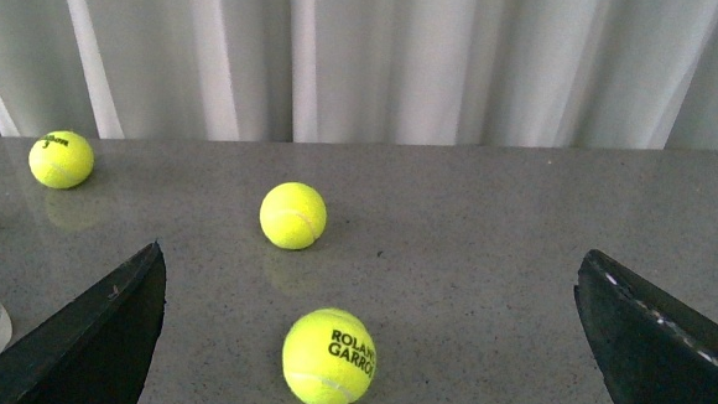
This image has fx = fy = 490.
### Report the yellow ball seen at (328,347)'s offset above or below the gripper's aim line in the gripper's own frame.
21.2 cm down

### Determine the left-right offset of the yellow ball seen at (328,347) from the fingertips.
0.4 cm left

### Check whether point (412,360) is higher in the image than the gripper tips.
no

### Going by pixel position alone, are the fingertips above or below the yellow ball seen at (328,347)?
above

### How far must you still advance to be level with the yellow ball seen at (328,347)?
14.5 cm

